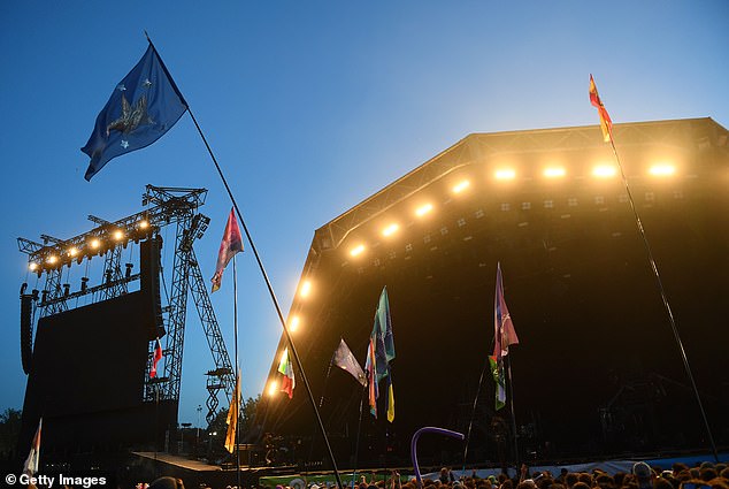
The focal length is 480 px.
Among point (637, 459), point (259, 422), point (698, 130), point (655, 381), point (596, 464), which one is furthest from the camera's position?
point (259, 422)

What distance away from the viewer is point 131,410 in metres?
33.3

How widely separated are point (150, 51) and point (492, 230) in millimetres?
15337

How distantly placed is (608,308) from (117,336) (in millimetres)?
32406

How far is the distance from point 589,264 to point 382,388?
48.4 feet

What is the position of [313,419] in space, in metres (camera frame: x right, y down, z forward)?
(-3.69, 12.61, 34.75)

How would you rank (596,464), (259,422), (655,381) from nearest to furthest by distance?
(596,464) → (655,381) → (259,422)

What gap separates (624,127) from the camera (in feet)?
59.6

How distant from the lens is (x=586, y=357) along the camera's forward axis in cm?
2397

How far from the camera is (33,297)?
43625 mm

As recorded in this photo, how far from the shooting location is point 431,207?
2169cm

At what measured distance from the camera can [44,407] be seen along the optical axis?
121 feet

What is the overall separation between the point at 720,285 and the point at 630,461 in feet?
45.9

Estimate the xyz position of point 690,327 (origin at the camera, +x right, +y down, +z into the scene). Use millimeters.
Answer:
(15066, 3826, 22266)

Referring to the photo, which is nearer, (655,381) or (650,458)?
(650,458)

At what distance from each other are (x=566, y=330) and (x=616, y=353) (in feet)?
8.52

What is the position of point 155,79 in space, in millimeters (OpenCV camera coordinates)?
(-3689, -2906, 8516)

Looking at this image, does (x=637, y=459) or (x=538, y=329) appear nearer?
(x=637, y=459)

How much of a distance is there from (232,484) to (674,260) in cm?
2118

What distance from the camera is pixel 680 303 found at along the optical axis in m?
21.9

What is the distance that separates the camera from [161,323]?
34750mm

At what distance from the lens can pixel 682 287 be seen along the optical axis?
21.4 meters

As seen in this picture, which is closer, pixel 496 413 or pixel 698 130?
pixel 698 130
